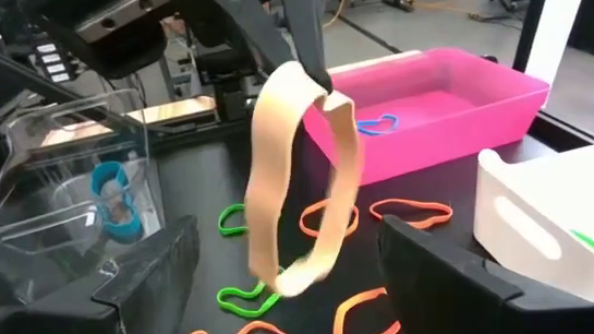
sideways move to the white basket at [550, 185] ... right: 24.7 cm
fingertips to the white basket at [550, 185] along approach axis ... 19.2 cm
